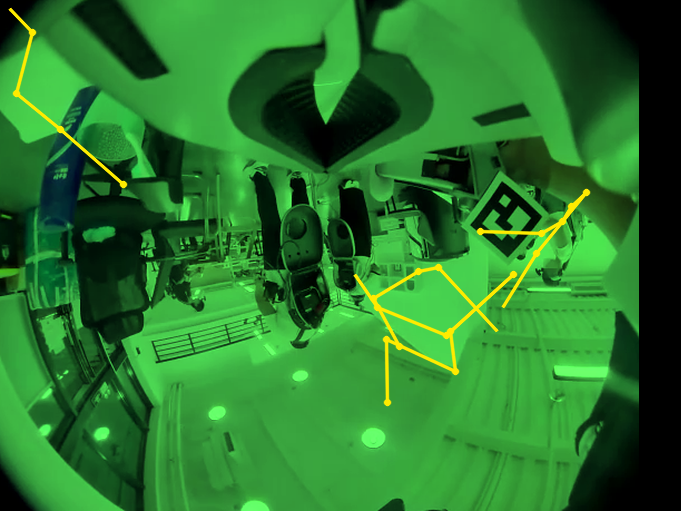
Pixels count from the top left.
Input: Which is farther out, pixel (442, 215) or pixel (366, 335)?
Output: Pixel (366, 335).
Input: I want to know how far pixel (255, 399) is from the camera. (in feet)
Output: 13.1 feet.
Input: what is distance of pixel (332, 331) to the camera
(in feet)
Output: 21.9 feet.
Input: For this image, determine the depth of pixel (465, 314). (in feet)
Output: 6.7 feet.
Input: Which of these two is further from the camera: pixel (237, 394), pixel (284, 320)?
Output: Pixel (237, 394).
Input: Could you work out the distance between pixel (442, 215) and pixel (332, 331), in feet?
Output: 20.5 feet.
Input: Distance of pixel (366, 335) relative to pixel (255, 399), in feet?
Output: 15.6 feet.
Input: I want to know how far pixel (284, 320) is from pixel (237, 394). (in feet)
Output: 16.9 feet.
